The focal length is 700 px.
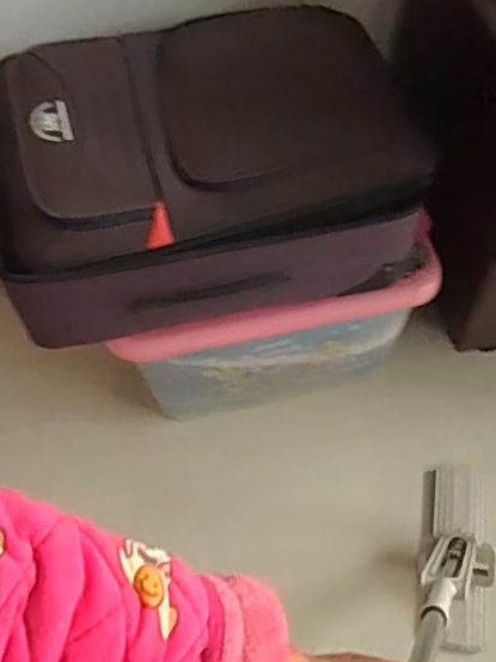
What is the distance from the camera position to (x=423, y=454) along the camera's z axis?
137.1 centimetres

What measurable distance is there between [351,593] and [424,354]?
491 millimetres

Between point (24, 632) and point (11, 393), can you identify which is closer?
point (24, 632)

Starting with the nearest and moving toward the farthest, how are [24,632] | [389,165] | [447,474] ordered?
1. [24,632]
2. [389,165]
3. [447,474]

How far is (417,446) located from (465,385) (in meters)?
0.166

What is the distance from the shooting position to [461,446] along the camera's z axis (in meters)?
1.368

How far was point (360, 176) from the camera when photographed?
0.936 meters

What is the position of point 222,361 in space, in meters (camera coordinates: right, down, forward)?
(-0.042, 0.052, 1.191)

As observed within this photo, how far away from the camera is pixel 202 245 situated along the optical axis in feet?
3.056

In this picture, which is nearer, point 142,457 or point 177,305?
point 177,305

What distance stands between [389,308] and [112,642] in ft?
2.858

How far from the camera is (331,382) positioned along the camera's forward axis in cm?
141.2

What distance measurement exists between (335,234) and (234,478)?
2.085 feet

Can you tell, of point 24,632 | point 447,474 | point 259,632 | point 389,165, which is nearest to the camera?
point 24,632

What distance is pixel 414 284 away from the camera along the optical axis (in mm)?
1119

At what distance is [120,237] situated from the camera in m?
0.917

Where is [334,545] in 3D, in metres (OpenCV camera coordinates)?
(0.162, 0.400, 1.302)

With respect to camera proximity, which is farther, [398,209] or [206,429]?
[206,429]

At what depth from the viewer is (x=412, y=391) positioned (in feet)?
4.633

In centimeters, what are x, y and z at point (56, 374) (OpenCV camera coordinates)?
(-38.3, 8.7, 142.1)

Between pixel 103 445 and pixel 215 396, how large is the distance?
27.3 cm

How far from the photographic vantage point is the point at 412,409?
1400 mm

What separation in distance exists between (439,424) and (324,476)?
0.830 ft
